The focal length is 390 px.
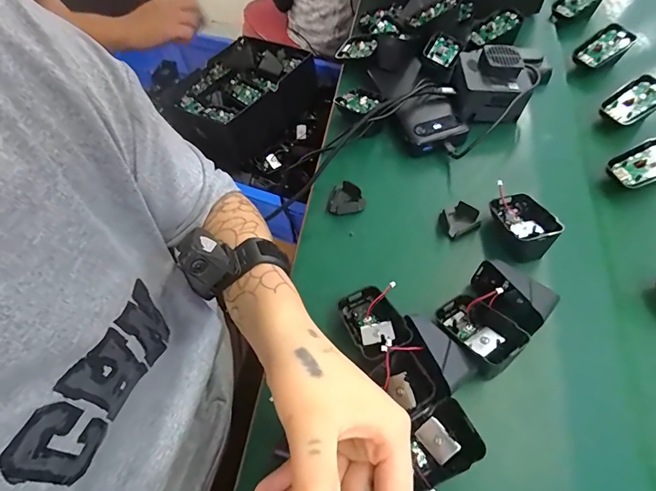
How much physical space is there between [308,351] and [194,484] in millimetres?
243

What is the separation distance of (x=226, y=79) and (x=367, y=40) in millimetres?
329

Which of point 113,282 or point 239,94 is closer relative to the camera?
point 113,282

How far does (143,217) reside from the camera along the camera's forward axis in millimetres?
298

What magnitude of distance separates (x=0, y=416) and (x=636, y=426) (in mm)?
445

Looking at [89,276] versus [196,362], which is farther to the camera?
[196,362]

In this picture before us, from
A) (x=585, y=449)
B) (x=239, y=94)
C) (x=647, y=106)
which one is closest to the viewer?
(x=585, y=449)

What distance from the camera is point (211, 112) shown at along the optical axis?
0.68 m

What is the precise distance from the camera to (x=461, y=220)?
412 mm

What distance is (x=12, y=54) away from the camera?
190mm

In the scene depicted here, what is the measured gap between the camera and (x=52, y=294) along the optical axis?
0.21 metres

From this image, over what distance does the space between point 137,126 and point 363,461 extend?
0.26 metres

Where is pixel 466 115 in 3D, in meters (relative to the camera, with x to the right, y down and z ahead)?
(0.171, -0.160, 0.480)

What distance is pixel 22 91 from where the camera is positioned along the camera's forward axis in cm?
19.6

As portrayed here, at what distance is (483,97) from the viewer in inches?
17.83

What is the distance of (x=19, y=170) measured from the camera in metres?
0.19

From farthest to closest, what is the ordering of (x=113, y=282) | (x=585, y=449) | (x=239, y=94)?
1. (x=239, y=94)
2. (x=585, y=449)
3. (x=113, y=282)

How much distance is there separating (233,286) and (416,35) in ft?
1.35

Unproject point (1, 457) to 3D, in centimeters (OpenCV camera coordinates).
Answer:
(-16.4, 10.6, 19.5)

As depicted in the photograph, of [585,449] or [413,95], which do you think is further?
[413,95]

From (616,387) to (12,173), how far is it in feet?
1.51

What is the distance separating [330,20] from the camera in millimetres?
939

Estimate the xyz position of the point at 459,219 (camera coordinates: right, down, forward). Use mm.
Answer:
(140, -27, 413)
